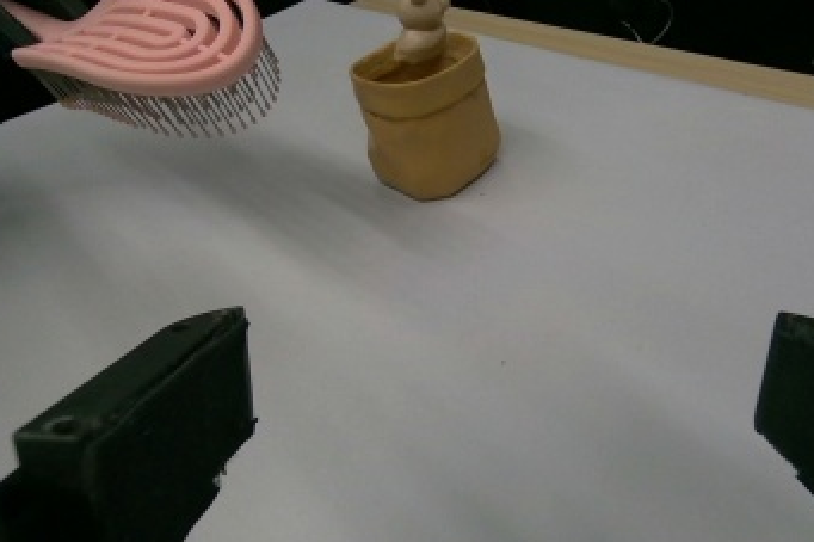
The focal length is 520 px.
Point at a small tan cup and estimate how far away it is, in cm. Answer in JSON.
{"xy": [423, 101], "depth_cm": 27.7}
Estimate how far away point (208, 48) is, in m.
0.197
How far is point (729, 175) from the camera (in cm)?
30.9
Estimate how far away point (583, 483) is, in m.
0.192
